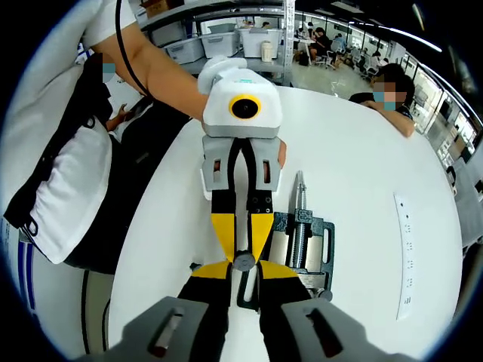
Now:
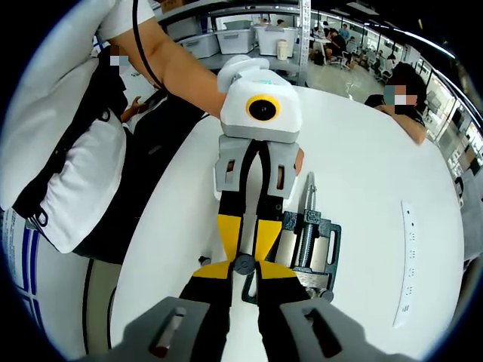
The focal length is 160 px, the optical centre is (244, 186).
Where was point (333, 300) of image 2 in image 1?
[332, 299]
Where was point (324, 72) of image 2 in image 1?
[310, 72]
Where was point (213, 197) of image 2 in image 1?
[202, 199]
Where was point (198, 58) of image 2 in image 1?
[183, 63]
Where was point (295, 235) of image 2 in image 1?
[287, 236]
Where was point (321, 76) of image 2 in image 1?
[307, 76]
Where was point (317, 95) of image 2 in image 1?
[302, 94]
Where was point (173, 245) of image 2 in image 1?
[163, 253]
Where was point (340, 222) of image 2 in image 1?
[332, 220]
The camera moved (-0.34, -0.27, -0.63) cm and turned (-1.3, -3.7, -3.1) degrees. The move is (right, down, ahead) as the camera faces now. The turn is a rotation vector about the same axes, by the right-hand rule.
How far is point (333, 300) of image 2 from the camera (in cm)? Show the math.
In image 1: (332, 299)
Lens distortion: too large to triangulate
Estimated depth ≈ 17.3 cm
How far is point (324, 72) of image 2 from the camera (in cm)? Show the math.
In image 1: (310, 72)
Lens distortion: too large to triangulate
Estimated depth ≈ 230.6 cm
